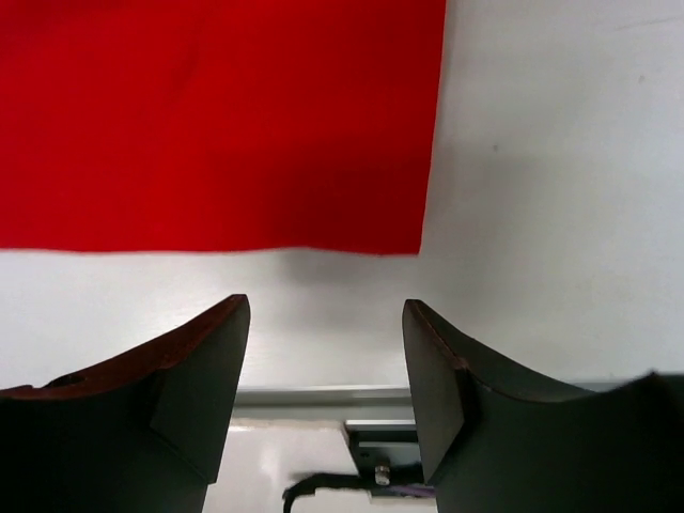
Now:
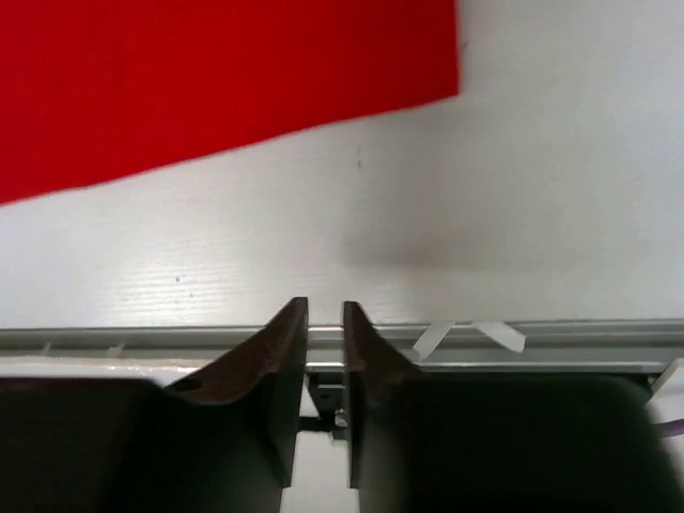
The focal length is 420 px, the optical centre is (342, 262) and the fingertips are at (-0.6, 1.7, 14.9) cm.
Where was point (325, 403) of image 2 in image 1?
[365, 461]
